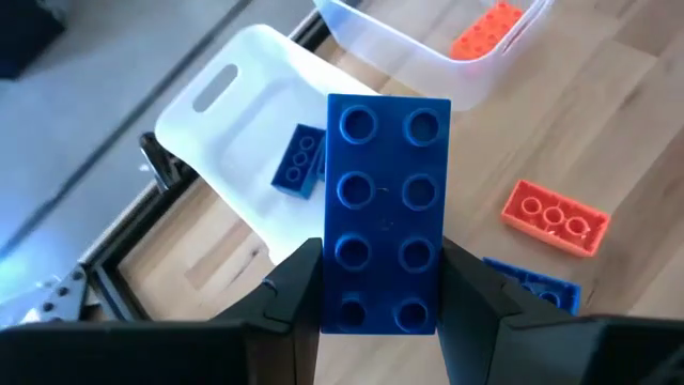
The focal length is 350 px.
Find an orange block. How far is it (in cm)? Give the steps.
Position in the image: (545, 214)
Endpoints: (545, 242), (564, 197)
Size in pixels = √((564 - 545)² + (242 - 197)²) = 49 px
True size ≈ 3.6 cm
Distance = focal length × true size / size in pixels = 350 × 3.6 / 49 = 25.7 cm
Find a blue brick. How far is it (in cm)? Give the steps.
Position in the image: (295, 176)
Endpoints: (288, 193), (317, 129)
Size in pixels = √((317 - 288)² + (193 - 129)²) = 70 px
True size ≈ 6.7 cm
Distance = focal length × true size / size in pixels = 350 × 6.7 / 70 = 33.5 cm
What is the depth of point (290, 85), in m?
0.37
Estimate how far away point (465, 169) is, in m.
0.30
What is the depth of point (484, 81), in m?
0.28
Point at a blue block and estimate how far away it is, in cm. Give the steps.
Position in the image: (388, 129)
Endpoints: (379, 333), (389, 96)
Size in pixels = √((389 - 379)² + (333 - 96)²) = 237 px
True size ≈ 6.0 cm
Distance = focal length × true size / size in pixels = 350 × 6.0 / 237 = 8.9 cm
